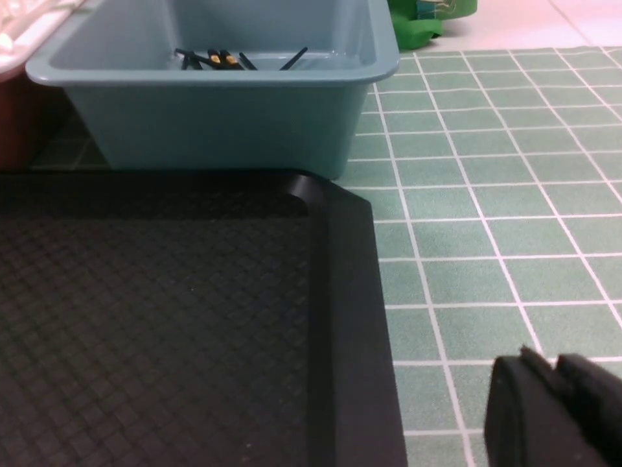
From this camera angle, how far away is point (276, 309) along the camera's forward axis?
310 millimetres

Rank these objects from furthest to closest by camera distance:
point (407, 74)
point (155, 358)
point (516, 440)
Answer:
point (407, 74), point (155, 358), point (516, 440)

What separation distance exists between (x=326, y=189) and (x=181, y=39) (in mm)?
316

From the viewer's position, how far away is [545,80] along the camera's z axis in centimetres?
53.6

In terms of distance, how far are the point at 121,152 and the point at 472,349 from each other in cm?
26.2

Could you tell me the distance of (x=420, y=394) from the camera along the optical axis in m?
0.27

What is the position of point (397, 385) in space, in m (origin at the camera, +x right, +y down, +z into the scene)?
(0.040, 0.070, 0.270)

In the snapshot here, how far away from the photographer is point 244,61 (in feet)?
1.91

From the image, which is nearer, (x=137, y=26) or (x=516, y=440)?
(x=516, y=440)

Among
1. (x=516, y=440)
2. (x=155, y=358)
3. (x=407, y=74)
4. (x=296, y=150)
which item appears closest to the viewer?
(x=516, y=440)

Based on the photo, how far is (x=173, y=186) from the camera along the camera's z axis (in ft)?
1.32

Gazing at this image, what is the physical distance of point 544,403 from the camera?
0.300 ft

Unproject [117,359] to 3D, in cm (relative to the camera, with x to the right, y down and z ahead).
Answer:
(-9.4, 6.1, 28.7)

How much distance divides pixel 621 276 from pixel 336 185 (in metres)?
0.17

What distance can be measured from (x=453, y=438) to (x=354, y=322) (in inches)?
2.73

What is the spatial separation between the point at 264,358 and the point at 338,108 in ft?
0.53

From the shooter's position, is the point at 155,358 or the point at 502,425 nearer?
the point at 502,425

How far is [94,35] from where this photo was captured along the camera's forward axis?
0.44 m

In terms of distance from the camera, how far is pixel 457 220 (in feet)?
1.22

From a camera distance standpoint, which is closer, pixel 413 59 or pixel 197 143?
pixel 197 143

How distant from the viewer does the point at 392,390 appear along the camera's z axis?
250mm

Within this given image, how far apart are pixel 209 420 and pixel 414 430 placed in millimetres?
89

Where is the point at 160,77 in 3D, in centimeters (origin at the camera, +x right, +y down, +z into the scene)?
(-8.7, -9.0, 34.4)
